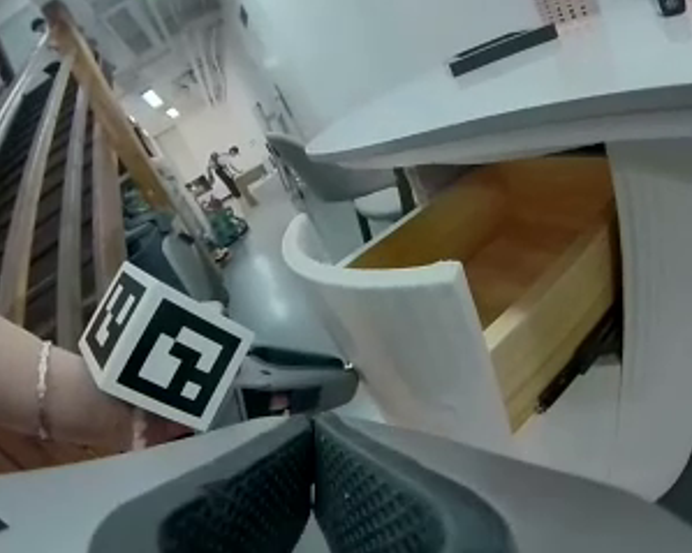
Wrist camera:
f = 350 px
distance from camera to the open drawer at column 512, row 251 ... 1.4 ft
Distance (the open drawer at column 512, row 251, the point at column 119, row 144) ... 8.5 ft
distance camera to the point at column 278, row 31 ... 6.8 ft
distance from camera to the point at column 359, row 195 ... 3.2 ft
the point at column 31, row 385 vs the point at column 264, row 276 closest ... The point at column 31, row 385
